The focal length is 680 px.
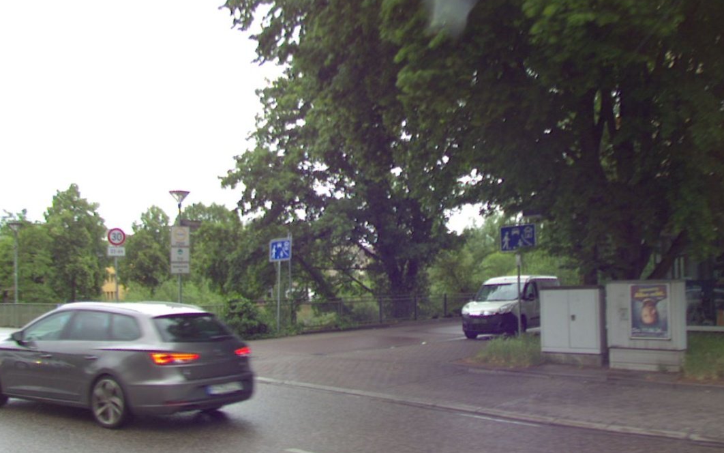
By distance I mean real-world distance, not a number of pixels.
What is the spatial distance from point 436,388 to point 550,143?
4.27 metres

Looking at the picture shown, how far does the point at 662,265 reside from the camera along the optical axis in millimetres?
13043

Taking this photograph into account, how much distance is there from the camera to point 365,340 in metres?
19.8

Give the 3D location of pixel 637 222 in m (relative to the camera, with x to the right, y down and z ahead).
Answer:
(4.86, -0.05, 12.20)

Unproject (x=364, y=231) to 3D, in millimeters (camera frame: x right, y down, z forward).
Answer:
(78, 196, 25659)

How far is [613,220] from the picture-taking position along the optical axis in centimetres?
1179

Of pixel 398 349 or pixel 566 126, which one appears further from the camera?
pixel 398 349

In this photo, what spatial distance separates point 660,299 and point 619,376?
137 cm

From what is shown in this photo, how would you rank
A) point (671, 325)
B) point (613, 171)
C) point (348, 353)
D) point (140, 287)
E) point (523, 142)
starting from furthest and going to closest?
point (140, 287)
point (348, 353)
point (523, 142)
point (613, 171)
point (671, 325)

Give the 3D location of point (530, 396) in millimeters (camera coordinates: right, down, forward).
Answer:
(2479, 2436, 9948)

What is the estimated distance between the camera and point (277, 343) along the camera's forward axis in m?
7.64

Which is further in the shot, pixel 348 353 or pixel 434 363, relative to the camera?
pixel 348 353

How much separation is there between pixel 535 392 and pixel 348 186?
20.6 m

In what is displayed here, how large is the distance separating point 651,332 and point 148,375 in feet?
26.4

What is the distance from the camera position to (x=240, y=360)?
7.11 meters

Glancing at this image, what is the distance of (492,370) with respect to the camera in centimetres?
1216

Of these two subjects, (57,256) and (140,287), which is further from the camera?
(140,287)

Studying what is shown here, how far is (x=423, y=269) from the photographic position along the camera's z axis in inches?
1187

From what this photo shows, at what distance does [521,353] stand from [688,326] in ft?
9.58

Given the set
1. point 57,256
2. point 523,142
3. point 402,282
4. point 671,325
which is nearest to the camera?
point 671,325

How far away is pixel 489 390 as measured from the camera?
411 inches

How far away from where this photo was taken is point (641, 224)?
12.1 m

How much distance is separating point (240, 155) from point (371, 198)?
19.4 ft
